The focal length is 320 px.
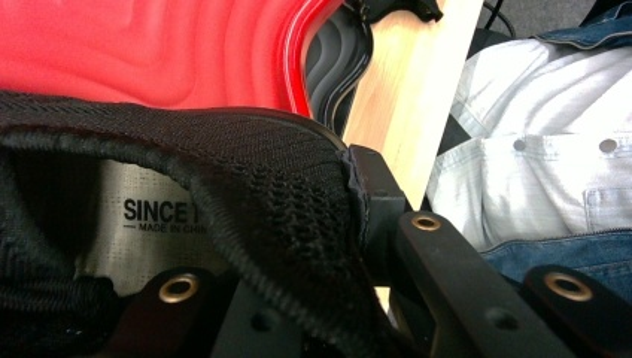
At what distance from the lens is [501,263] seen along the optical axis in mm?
493

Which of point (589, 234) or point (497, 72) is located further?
point (497, 72)

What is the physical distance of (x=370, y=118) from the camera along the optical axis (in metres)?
0.525

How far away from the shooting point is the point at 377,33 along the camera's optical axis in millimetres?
520

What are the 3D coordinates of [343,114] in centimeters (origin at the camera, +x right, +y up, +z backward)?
(4.4, 10.5, -52.3)

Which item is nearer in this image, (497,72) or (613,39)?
(613,39)

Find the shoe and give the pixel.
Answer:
(246, 172)

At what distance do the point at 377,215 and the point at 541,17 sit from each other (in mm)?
1501

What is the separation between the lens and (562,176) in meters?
0.409

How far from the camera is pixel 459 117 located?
0.552 m

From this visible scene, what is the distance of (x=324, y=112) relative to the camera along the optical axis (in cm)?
43.1

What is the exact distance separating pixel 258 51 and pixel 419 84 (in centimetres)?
35.9

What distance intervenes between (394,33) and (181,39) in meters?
0.394

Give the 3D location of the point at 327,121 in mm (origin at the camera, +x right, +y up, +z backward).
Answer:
(15, 76, -429)

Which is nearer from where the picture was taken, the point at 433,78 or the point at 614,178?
the point at 614,178

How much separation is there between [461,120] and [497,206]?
0.515ft

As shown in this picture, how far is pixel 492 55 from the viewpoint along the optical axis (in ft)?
1.785

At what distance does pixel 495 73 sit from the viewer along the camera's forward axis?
0.538m
